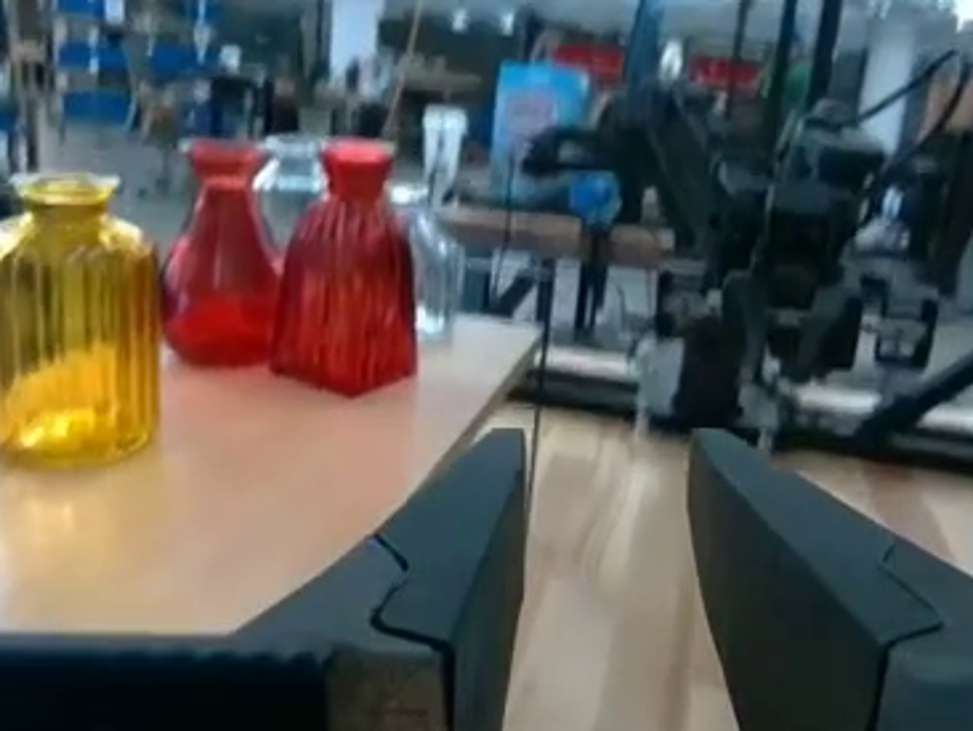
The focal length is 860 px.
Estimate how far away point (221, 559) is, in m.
0.25
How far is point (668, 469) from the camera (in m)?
0.70
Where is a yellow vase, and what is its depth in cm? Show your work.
Location: (65, 299)
Edge pixels: (62, 174), (62, 466)
Span in pixels = 466 - 174 = 292 px
Actual span: about 10.0 cm
Distance from the camera = focal length * actual span / span in pixels = 860 * 10.0 / 292 = 29.5 cm
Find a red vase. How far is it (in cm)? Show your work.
Location: (349, 285)
Edge pixels: (344, 142), (344, 394)
Span in pixels = 394 - 142 = 252 px
Actual span: about 11.4 cm
Distance from the camera = focal length * actual span / span in pixels = 860 * 11.4 / 252 = 38.9 cm
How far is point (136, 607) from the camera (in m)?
0.23
